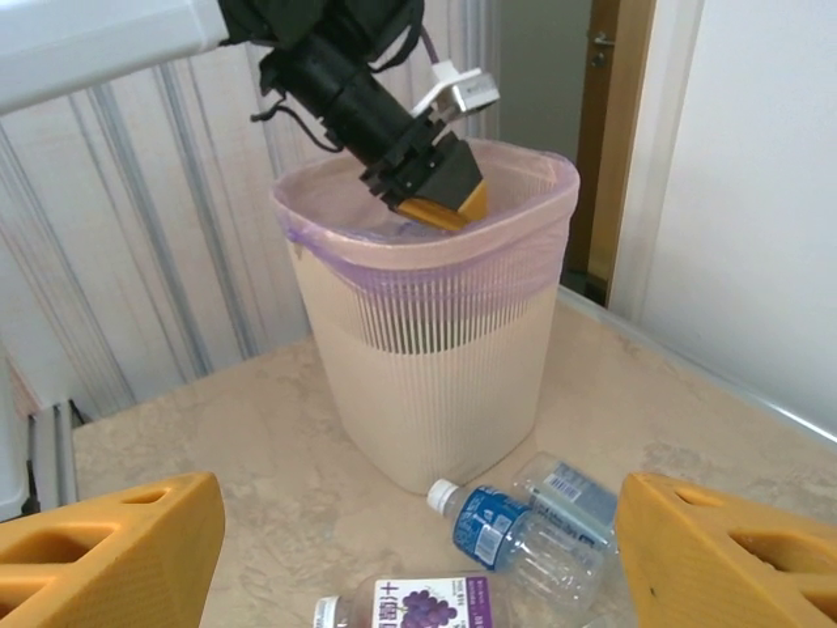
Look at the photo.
For alignment with the pink bag at <392, 255>, the direction of travel is left.
Seen from the gripper's frame, the fingertips reach the blue-label bottle at <504, 522> by moving 7.2 centimetres to the right, 28.8 centimetres down and 24.4 centimetres forward.
Along where the gripper points, the separation between its tips and the pink bag at <392, 255> is 27.1 centimetres.
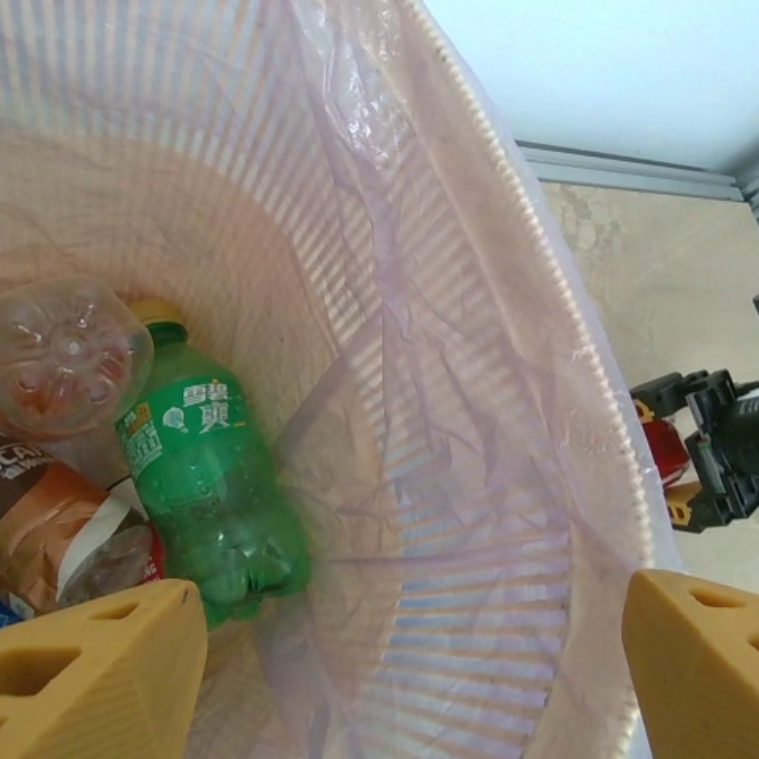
For alignment with the green bottle at <204, 475>, the direction of travel is left.
Along where the gripper points, the separation between its tips and the green bottle at <204, 475> is 14.6 centimetres.
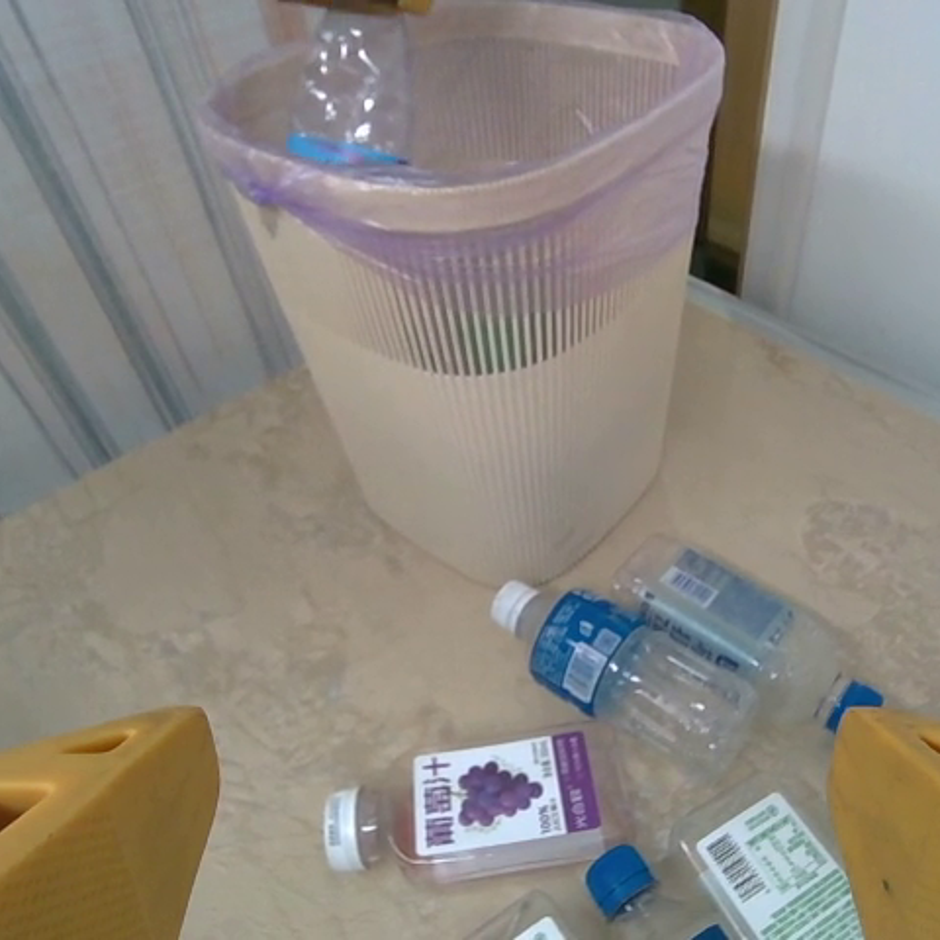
For alignment with the loose bottles at <649, 666>, the direction of travel is right.
Along where the gripper points, the separation between its tips and the loose bottles at <649, 666> is 26.0 centimetres.
